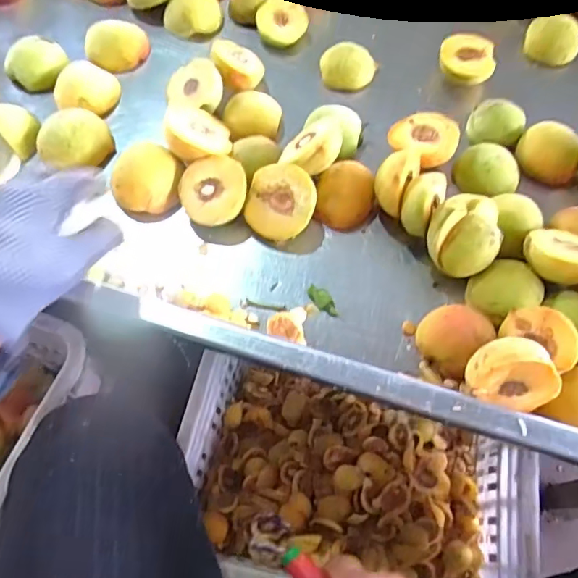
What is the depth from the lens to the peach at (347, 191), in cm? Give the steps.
Opposite edges: (345, 160), (345, 232)
Real size parallel to the image plane ≈ 6.5 cm
Apparent size = 232 - 160 = 72 px
Focal length ≈ 540 px
Depth = focal length * real size / apparent size = 540 * 6.5 / 72 = 48.8 cm
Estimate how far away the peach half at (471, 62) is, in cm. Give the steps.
Opposite edges: (438, 62), (496, 62)
Real size parallel to the image plane ≈ 6.0 cm
Apparent size = 496 - 438 = 58 px
Depth = focal length * real size / apparent size = 540 * 6.0 / 58 = 55.9 cm
